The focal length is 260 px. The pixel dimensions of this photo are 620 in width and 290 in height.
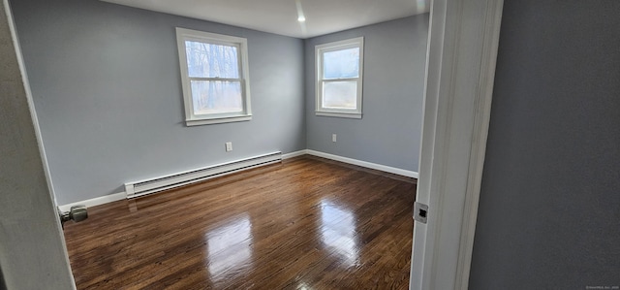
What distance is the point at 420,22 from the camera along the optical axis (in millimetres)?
3240

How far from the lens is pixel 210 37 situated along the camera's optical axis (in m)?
3.47

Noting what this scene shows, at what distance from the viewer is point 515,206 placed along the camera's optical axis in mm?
600

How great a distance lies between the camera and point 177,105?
3.31 meters

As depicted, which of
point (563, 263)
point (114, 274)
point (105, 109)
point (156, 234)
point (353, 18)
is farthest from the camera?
point (353, 18)

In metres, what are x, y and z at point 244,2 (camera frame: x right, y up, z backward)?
(-0.68, 1.47, -2.70)

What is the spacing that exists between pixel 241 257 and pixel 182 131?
2.11m

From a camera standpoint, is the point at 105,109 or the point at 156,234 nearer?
the point at 156,234

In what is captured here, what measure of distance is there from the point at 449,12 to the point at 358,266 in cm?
171

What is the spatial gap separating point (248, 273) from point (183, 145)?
87.9 inches

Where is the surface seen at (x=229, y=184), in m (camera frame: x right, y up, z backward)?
(-1.07, -0.53, -3.46)

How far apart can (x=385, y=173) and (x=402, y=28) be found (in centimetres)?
199

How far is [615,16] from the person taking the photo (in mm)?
430

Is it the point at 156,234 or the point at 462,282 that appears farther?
the point at 156,234

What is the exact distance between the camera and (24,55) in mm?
2324

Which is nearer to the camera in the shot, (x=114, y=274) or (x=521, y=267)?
(x=521, y=267)

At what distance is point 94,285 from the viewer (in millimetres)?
1682

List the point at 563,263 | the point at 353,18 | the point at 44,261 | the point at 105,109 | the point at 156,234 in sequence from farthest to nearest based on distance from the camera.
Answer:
the point at 353,18
the point at 105,109
the point at 156,234
the point at 563,263
the point at 44,261

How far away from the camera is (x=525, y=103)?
0.56 metres

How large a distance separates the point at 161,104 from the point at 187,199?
1199mm

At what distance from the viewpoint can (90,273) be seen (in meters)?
1.79

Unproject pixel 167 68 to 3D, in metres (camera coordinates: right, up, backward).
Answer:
(-1.73, 0.93, -3.16)

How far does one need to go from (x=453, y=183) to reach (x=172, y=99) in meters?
3.39
